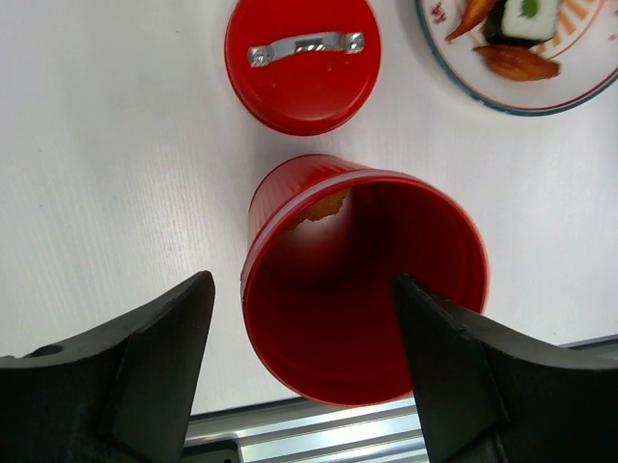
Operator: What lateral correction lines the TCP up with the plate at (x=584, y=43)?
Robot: right by 21.1 centimetres
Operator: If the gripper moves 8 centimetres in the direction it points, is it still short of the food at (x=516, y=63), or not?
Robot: yes
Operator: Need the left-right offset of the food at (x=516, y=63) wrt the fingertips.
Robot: right by 14.9 centimetres
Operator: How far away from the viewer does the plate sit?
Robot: 28.7 centimetres
